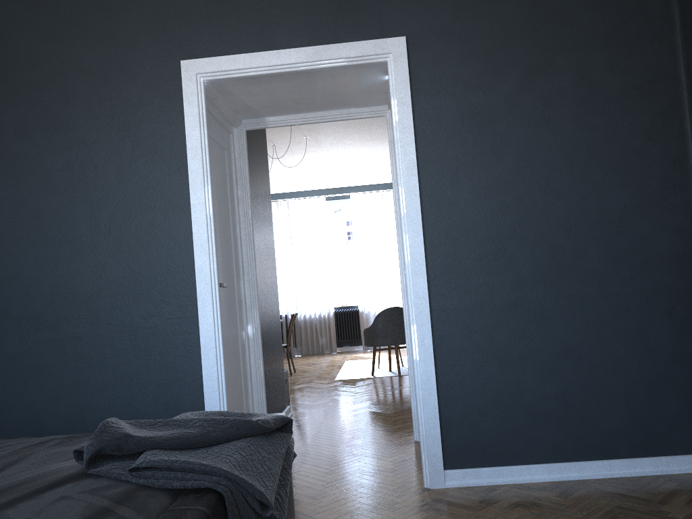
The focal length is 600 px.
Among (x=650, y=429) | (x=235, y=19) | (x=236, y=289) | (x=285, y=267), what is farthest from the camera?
(x=285, y=267)

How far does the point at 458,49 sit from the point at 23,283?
2.58 meters

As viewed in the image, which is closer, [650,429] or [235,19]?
[650,429]

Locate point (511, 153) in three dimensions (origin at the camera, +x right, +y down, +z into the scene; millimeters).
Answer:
(834, -585, 3024)

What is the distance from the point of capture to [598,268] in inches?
117

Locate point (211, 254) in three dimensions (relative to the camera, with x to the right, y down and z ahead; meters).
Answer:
(-0.69, -0.08, 3.09)

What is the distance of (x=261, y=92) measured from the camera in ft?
11.7

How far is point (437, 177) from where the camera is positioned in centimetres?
304

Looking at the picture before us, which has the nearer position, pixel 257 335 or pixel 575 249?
pixel 575 249

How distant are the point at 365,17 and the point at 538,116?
102 cm

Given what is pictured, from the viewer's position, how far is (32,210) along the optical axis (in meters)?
3.18

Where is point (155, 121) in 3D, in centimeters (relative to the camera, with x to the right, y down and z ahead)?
(-100, -78, 315)

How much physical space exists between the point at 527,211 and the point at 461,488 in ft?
4.62

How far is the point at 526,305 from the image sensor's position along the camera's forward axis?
9.81 feet

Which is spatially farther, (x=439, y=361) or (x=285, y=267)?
(x=285, y=267)

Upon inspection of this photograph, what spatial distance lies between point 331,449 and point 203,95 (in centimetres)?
231

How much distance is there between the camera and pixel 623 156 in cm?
299

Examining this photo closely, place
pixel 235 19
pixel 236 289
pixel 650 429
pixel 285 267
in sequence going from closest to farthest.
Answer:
pixel 650 429 < pixel 235 19 < pixel 236 289 < pixel 285 267

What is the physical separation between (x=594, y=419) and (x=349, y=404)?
110 inches

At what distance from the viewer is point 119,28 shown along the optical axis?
3.19m

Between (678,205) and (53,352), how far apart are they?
3.27 m

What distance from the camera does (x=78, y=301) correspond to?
3.14m

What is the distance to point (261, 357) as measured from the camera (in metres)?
4.02
